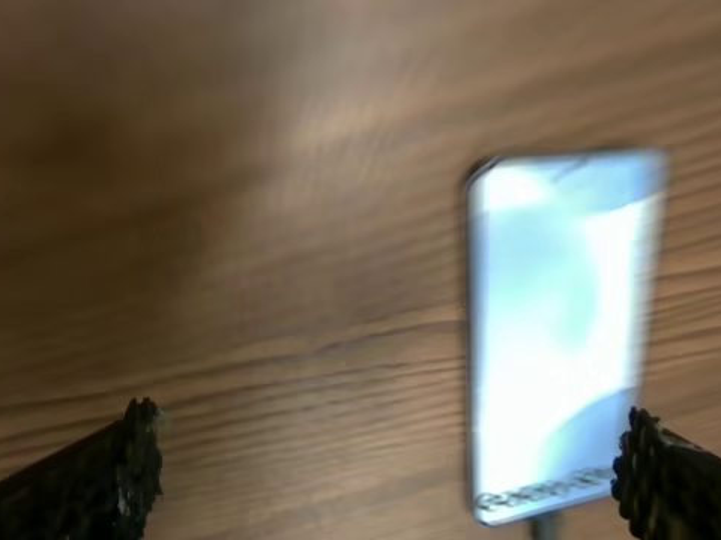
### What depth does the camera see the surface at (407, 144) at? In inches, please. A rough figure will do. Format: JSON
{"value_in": 6}

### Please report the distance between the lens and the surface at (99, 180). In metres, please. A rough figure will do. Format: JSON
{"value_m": 0.15}

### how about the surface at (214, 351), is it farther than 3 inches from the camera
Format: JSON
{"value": true}

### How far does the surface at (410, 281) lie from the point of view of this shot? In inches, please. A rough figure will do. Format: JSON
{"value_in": 7}

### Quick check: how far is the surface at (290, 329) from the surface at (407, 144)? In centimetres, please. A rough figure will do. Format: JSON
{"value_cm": 8}

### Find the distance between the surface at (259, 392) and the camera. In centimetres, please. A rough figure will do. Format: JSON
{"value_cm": 18}

